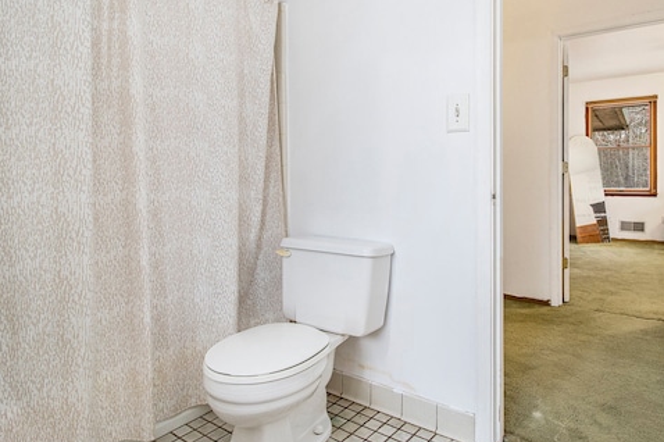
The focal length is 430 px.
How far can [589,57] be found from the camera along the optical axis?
4596 mm

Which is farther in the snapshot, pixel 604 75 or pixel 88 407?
pixel 604 75

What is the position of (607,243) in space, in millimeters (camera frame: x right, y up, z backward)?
(3717, -307, -5461)

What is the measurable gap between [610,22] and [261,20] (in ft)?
7.71

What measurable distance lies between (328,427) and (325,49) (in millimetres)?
1569

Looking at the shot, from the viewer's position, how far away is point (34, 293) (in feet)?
4.44

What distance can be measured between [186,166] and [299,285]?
654 millimetres

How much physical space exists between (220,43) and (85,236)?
916 millimetres

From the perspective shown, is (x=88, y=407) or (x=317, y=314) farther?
(x=317, y=314)

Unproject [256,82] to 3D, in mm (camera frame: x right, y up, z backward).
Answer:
(-340, 635, -1959)

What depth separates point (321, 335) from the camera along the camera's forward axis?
5.18ft

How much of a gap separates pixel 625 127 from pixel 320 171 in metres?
5.67

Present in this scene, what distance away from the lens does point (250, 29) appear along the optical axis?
6.26 feet

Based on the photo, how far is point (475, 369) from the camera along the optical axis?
1541mm

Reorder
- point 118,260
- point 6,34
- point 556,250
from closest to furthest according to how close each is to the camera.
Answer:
point 6,34
point 118,260
point 556,250

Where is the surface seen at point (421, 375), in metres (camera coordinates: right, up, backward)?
(0.36, -0.61, -1.69)

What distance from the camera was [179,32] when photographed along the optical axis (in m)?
1.67

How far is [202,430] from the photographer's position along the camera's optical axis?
1.78 meters

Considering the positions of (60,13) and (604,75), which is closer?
(60,13)

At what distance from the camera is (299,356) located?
141cm

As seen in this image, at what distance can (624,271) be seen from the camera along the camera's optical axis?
396 cm

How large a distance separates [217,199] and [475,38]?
1.18 m

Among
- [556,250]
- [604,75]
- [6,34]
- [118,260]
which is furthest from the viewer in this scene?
[604,75]
